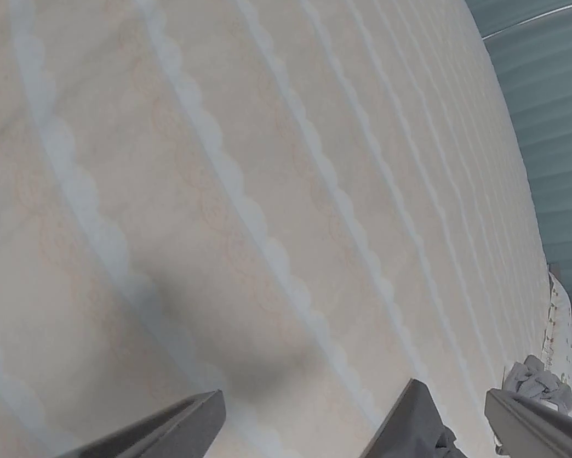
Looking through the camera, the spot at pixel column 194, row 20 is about 0.170 meters away.
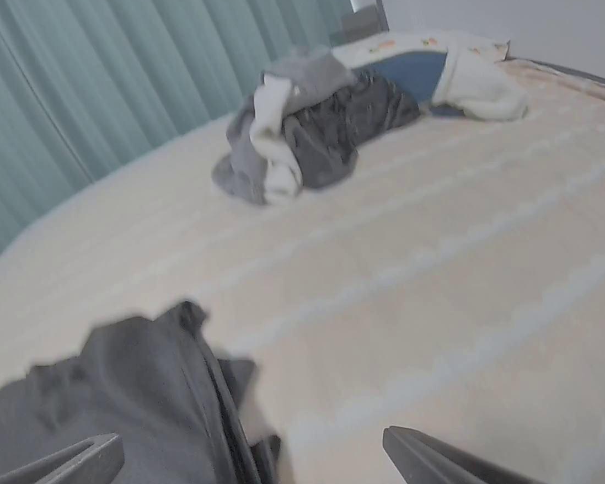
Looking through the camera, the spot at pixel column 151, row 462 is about 0.109 meters away.
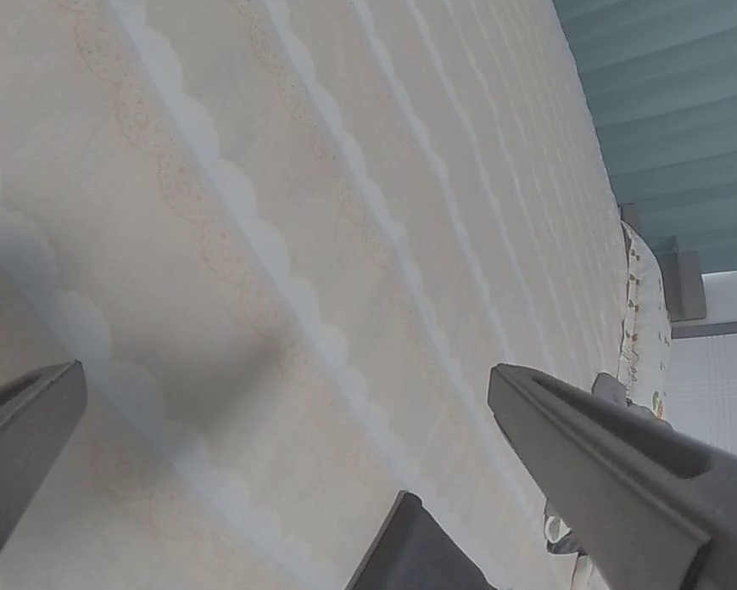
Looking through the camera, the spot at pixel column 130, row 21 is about 0.118 meters away.
